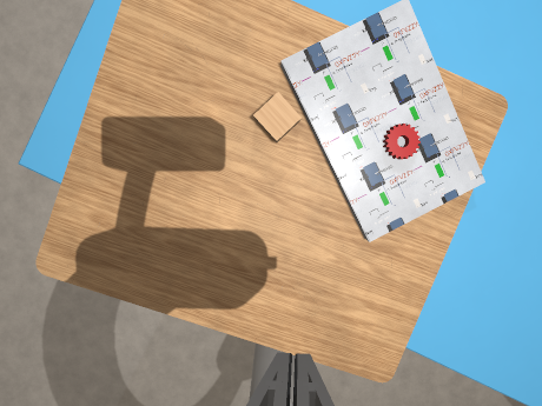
Compute the depth of the book located at (374, 99) in camera coordinates. (Unit: cm)
Answer: About 35.3cm.
Depth reading at point (262, 250), in cm?
Answer: About 39.6cm.
If I'm looking through this camera, how far away is the block located at (277, 117), in cm?
Answer: About 34.3cm.
The gear located at (408, 138) is how far from the camera, in cm?
Answer: About 34.7cm.
distance from camera to point (314, 274), in cm?
Answer: About 39.9cm.
Could you estimate how far point (296, 12) is from the camera, in cm?
Answer: About 36.5cm.
does the camera sit more than 70cm from point (251, 255)
True or false?
Answer: False.
